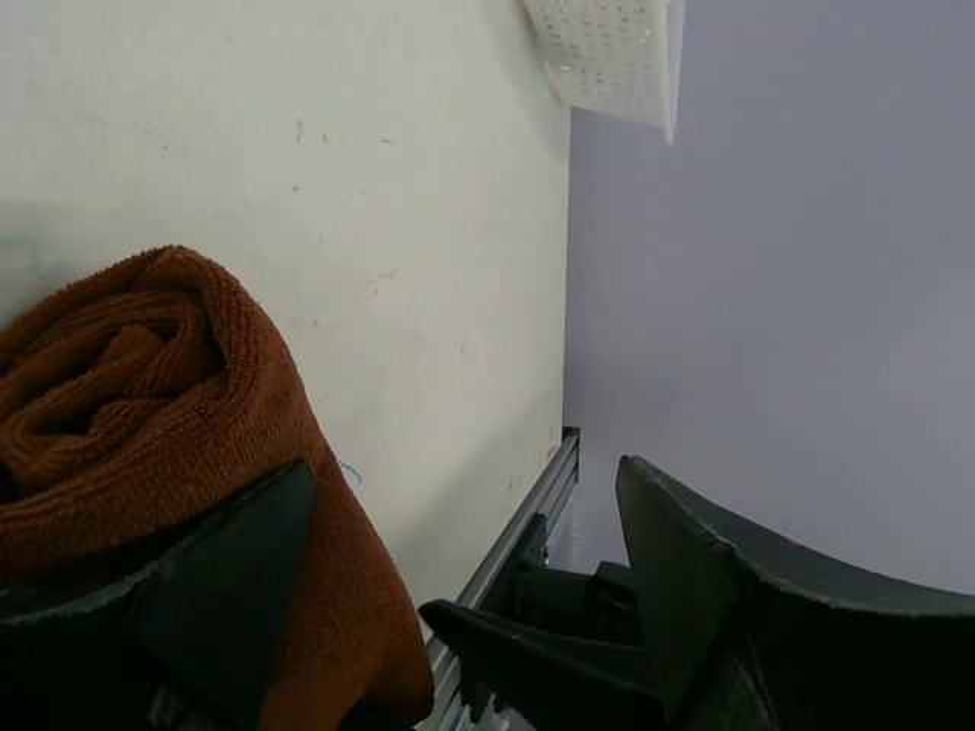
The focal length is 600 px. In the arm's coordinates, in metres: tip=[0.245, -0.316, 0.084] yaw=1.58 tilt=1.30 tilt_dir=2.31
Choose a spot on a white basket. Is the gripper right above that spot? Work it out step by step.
White basket: pixel (611, 54)
Spot straight below the gripper: (340, 453)
Offset right in the image ≈ 0.330 m
Offset up in the image ≈ 0.216 m
Image right, in the arm's axes = (cos(yaw), sin(yaw)) = (cos(1.58), sin(1.58)) = (-0.009, 1.000)
Image up, in the arm's axes = (-sin(yaw), cos(yaw)) = (-1.000, -0.009)
Move = offset right × image right + offset up × image up = 0.330 × (-0.009, 1.000) + 0.216 × (-1.000, -0.009) = (-0.219, 0.328) m
Goal = tip + move = (0.245, -0.316) + (-0.219, 0.328) = (0.026, 0.012) m
Distance to move = √((-0.219)² + 0.328²) = 0.394 m
Lined up (within 0.02 m)? 0.394 ≥ 0.02, so no
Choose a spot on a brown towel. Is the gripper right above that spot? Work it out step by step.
Brown towel: pixel (154, 392)
Spot straight below the gripper: (340, 453)
Offset right in the image ≈ -0.052 m
Offset up in the image ≈ 0.025 m
Image right, in the arm's axes = (cos(yaw), sin(yaw)) = (cos(1.58), sin(1.58)) = (-0.009, 1.000)
Image up, in the arm's axes = (-sin(yaw), cos(yaw)) = (-1.000, -0.009)
Move = offset right × image right + offset up × image up = -0.052 × (-0.009, 1.000) + 0.025 × (-1.000, -0.009) = (-0.025, -0.052) m
Goal = tip + move = (0.245, -0.316) + (-0.025, -0.052) = (0.220, -0.368) m
Distance to move = √((-0.025)² + (-0.052)²) = 0.058 m
Lined up (within 0.02 m)? 0.058 ≥ 0.02, so no
